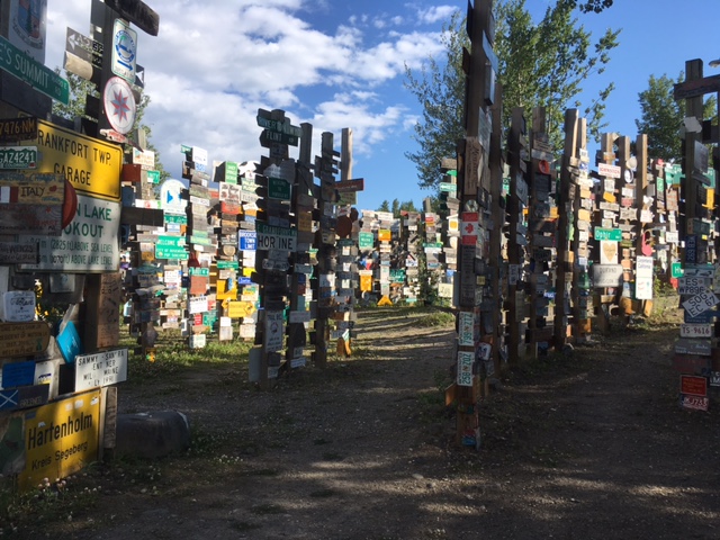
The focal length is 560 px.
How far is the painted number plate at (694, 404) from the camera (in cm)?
722.1
